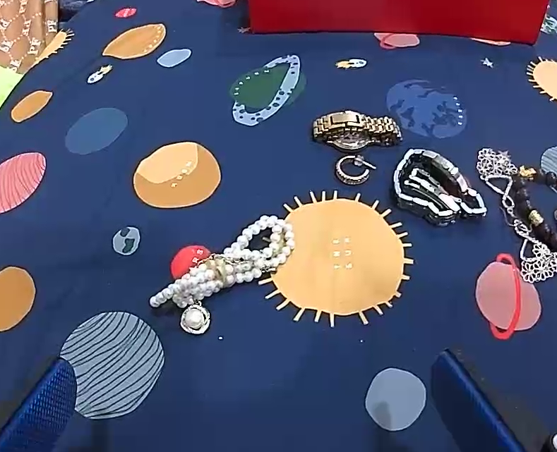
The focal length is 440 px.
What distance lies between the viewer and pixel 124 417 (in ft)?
0.495

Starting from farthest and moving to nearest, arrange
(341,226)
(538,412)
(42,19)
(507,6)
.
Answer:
(42,19) → (507,6) → (341,226) → (538,412)

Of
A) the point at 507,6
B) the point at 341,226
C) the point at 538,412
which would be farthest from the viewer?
the point at 507,6

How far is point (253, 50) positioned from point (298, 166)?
0.386ft

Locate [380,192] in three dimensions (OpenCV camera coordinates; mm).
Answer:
(51, -17, 214)

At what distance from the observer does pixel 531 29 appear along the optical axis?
0.286 metres

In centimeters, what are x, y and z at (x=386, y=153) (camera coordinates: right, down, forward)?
(5.9, -3.9, 22.9)

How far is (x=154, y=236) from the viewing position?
200 millimetres

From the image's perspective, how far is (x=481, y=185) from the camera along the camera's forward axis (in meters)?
0.214

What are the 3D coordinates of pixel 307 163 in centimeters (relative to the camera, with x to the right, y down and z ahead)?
(1.5, -3.3, 22.6)

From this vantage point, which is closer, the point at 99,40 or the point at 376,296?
the point at 376,296

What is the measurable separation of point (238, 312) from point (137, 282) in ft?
0.159

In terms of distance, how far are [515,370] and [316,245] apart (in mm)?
106

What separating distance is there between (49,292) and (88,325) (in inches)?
1.16

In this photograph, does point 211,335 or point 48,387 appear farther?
point 211,335

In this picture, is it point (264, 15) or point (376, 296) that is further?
point (264, 15)

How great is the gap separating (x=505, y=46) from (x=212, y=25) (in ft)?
0.776

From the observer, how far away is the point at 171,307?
7.06 inches

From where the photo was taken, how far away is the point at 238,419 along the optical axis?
0.152 m

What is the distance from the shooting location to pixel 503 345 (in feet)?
0.537

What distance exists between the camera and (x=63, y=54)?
0.312 metres

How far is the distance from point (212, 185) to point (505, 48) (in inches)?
10.20

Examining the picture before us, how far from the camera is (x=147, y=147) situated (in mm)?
235
